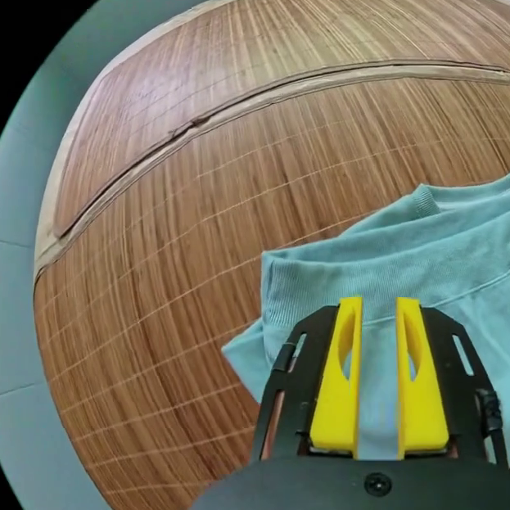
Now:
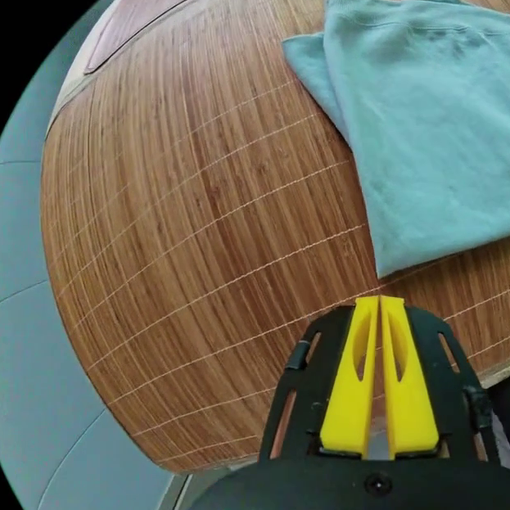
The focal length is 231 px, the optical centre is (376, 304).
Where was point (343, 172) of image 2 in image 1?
hidden
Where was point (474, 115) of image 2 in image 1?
hidden
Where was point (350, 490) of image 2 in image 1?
on the gripper
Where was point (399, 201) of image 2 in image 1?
hidden
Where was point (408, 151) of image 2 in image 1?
hidden
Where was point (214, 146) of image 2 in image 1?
[197, 427]
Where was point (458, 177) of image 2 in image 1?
hidden
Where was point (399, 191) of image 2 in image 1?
hidden
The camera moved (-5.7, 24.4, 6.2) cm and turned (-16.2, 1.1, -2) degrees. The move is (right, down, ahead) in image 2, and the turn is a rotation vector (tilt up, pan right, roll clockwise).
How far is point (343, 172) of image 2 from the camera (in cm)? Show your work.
In image 1: hidden, so can't triangulate
Estimated depth ≈ 20.4 cm
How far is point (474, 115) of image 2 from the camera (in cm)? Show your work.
In image 1: hidden, so can't triangulate
Estimated depth ≈ 17.8 cm
